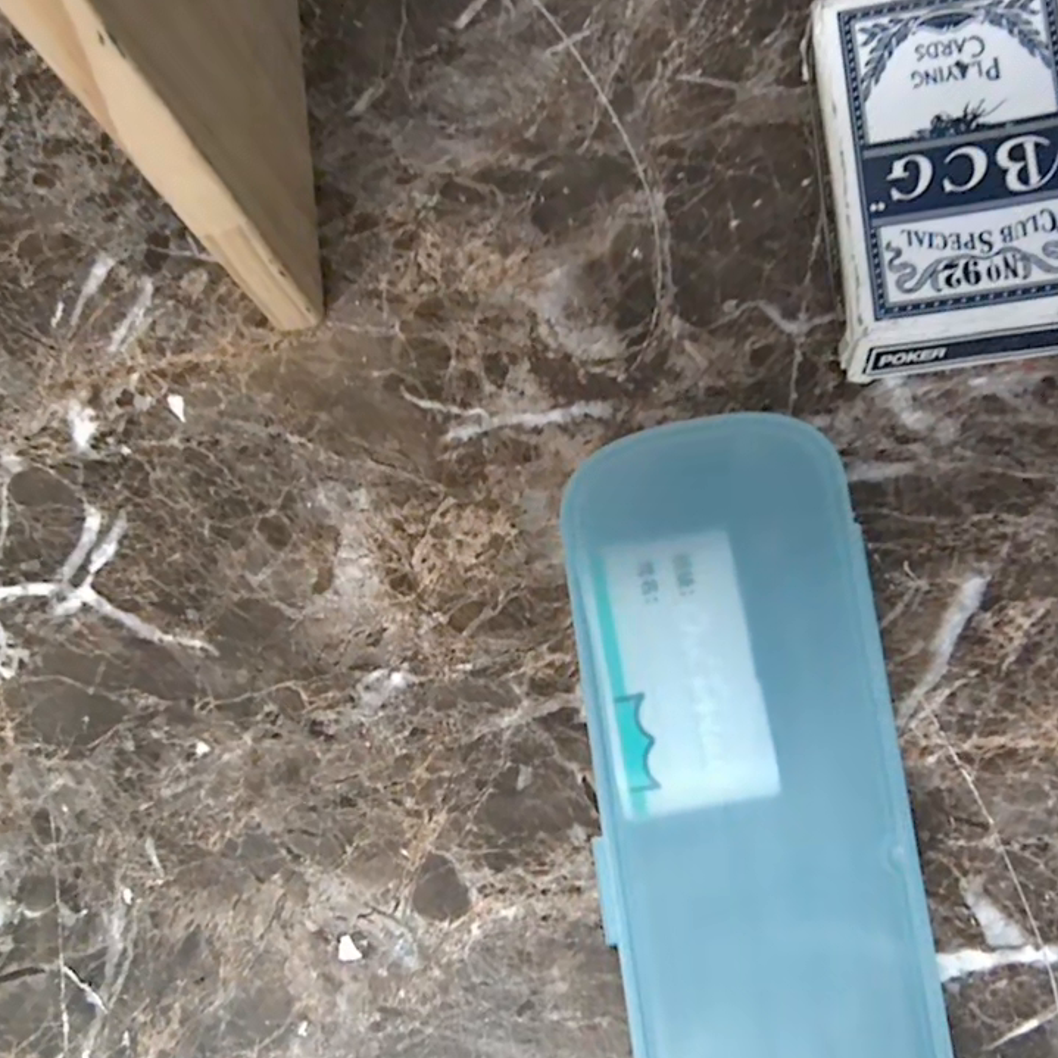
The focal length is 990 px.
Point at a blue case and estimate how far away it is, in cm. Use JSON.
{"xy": [754, 851], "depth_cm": 24.7}
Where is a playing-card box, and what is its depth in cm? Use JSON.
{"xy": [960, 109], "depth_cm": 25.5}
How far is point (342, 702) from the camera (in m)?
0.284
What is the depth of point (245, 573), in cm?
29.3
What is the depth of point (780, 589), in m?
0.251
